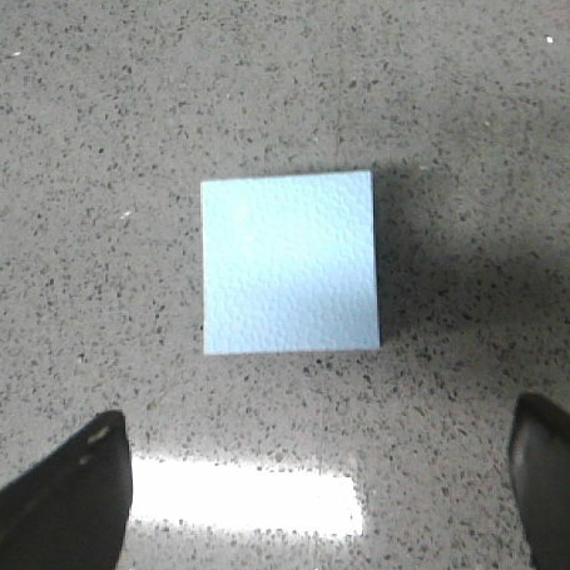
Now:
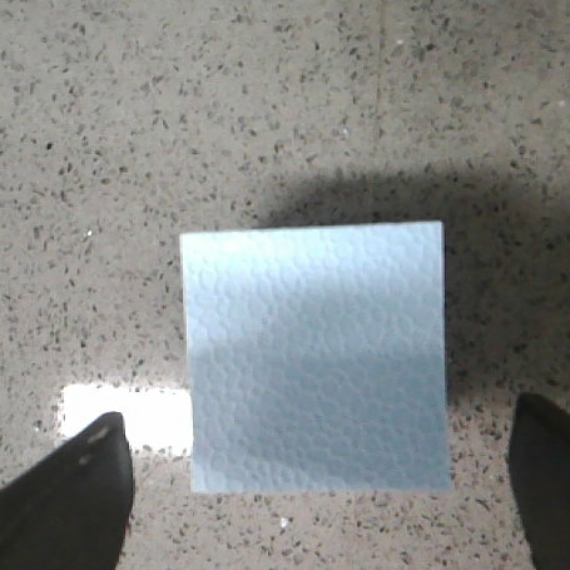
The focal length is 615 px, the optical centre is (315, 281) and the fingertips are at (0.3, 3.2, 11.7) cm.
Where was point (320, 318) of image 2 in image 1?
[292, 235]
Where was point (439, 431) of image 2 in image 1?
[369, 307]
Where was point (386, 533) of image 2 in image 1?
[346, 435]
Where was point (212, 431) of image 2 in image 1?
[218, 312]
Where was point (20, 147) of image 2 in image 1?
[80, 151]
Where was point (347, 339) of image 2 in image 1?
[309, 248]
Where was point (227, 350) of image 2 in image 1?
[230, 256]
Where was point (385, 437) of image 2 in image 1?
[334, 312]
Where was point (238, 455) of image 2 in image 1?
[236, 327]
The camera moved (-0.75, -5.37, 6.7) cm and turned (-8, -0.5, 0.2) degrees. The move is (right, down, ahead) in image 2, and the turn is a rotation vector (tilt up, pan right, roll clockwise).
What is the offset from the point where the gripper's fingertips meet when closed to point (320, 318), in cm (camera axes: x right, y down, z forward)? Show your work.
In image 1: (292, 235)
Lens distortion: small
With the camera's turn undone = (292, 235) rotated by (8, 0.5, -0.2) degrees = (297, 147)
Disparity in y = 147 − 318 = -171 px
Pixels from centre = 147 − 281 = -134 px
Depth = (focal length × move down − pixels from centre × move ahead) / disparity = (615 × (-5.37) − (-134) × 6.7) / (-171) = (-3302.55 − (-897.8)) / (-171) = -2404.75 / (-171) = 14.1 cm
Right of the camera = (x − centre x) × depth / focal length = (320 − 315) × 14.1 / 615 = 0.1 cm
Down from the camera = (y − centre y) × depth / focal length = (318 − 281) × 14.1 / 615 = 0.8 cm
Offset = (right, down, depth) − fingertips = (0.1, 0.8, 14.1) − (0.3, 3.2, 11.7) = (-0.2, -2.4, 2.4) cm
Between the fingers? no
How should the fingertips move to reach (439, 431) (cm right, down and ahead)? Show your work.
In image 1: (369, 307)
Lens distortion: small
With the camera's turn undone = (369, 307) rotated by (8, 0.5, -0.2) degrees = (375, 221)
Disparity in y = 221 − 431 = -210 px
Pixels from centre = 221 − 281 = -60 px
Depth = (focal length × move down − pixels from centre × move ahead) / disparity = (615 × (-5.37) − (-60) × 6.7) / (-210) = (-3302.55 − (-402)) / (-210) = -2900.55 / (-210) = 13.8 cm
Right of the camera = (x − centre x) × depth / focal length = (439 − 315) × 13.8 / 615 = 2.8 cm
Down from the camera = (y − centre y) × depth / focal length = (431 − 281) × 13.8 / 615 = 3.4 cm
Offset = (right, down, depth) − fingertips = (2.8, 3.4, 13.8) − (0.3, 3.2, 11.7) = (2.5, 0.2, 2.1) cm
Between the fingers? no
